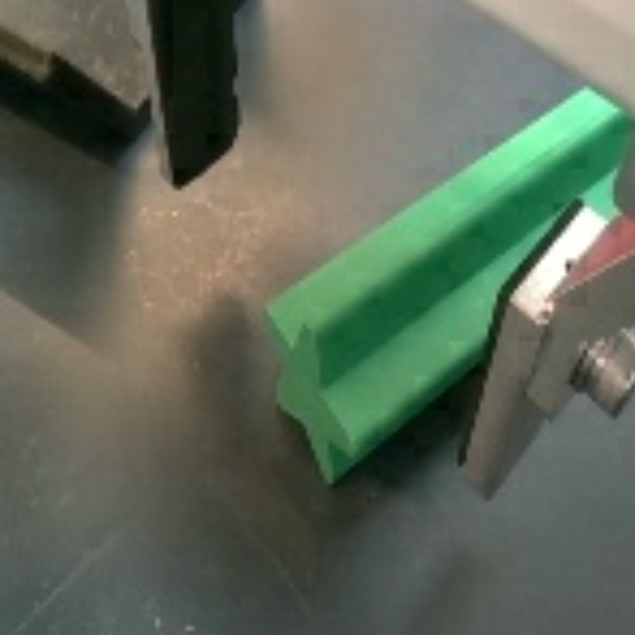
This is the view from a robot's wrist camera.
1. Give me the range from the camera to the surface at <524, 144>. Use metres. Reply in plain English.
Somewhere near 0.183 meters.
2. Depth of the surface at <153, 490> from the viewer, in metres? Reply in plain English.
About 0.154 meters from the camera.
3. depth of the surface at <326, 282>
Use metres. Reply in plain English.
I'd estimate 0.155 meters.
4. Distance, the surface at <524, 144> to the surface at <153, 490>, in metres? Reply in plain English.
About 0.116 meters apart.
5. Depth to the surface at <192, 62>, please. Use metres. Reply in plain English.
It's 0.160 meters away.
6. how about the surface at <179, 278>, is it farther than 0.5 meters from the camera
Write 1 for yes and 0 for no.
0
